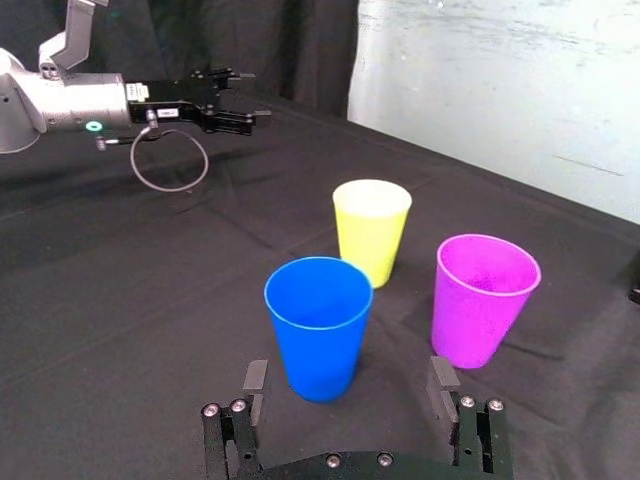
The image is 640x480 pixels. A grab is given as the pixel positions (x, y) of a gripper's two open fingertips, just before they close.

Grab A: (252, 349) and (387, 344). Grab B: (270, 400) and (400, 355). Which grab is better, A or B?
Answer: A

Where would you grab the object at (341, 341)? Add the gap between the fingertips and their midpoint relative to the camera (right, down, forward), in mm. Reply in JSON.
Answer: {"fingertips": [[249, 364], [393, 341]], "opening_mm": 86, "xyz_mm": [0, 62, 230]}

